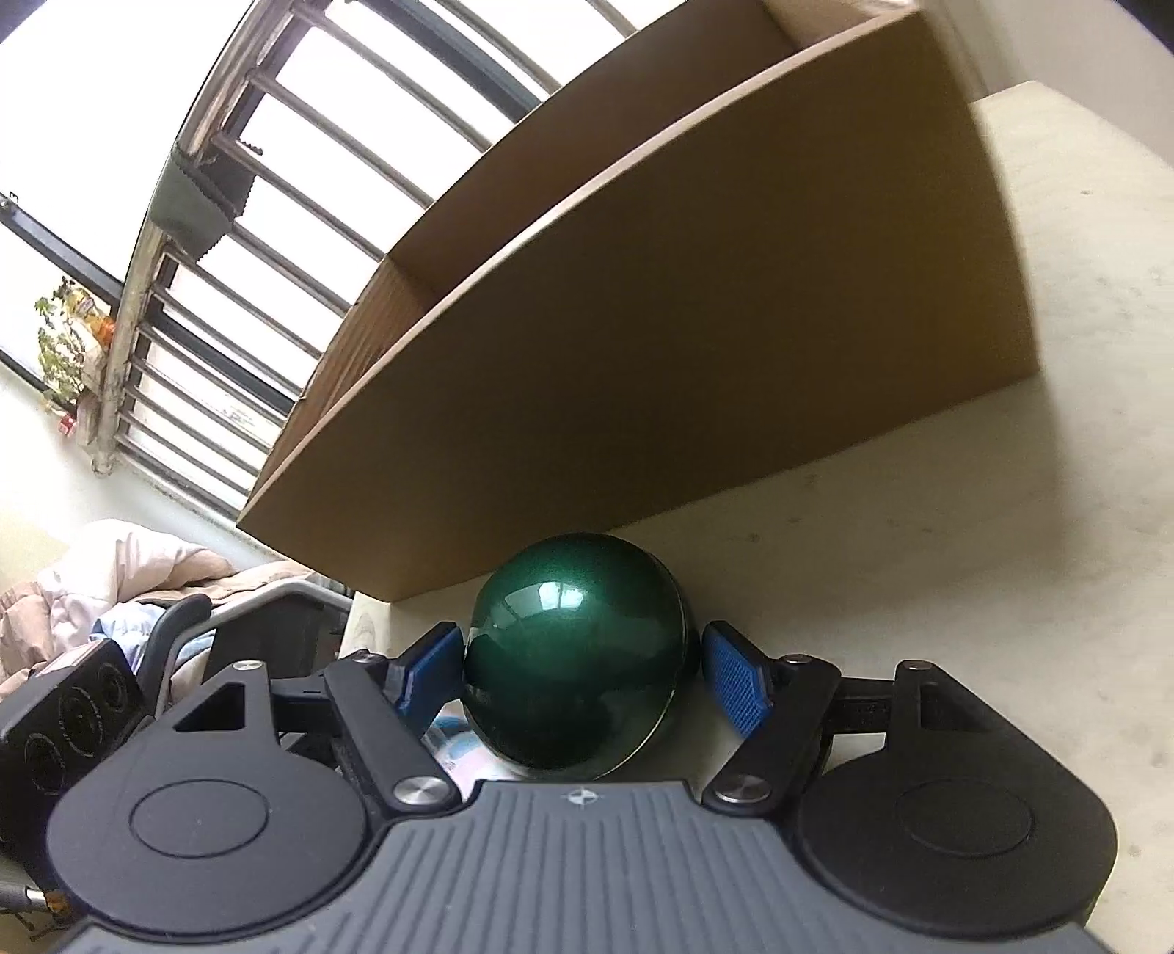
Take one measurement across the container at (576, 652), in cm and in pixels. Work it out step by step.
Physical size ≈ 5.4 cm
Edge pixels: (467, 645), (689, 669)
Apparent size = √((689 - 467)² + (669 - 645)²) = 223 px
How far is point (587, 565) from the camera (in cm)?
12.5
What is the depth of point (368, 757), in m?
0.062
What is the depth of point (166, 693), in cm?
37.6
